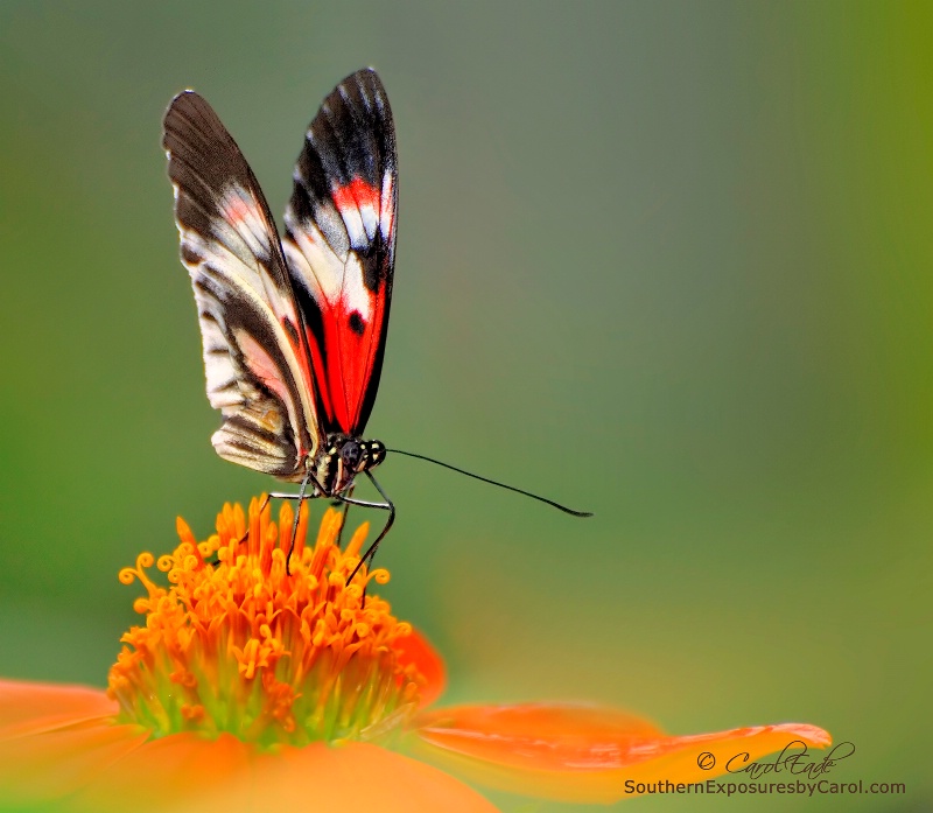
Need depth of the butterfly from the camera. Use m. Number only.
0.130
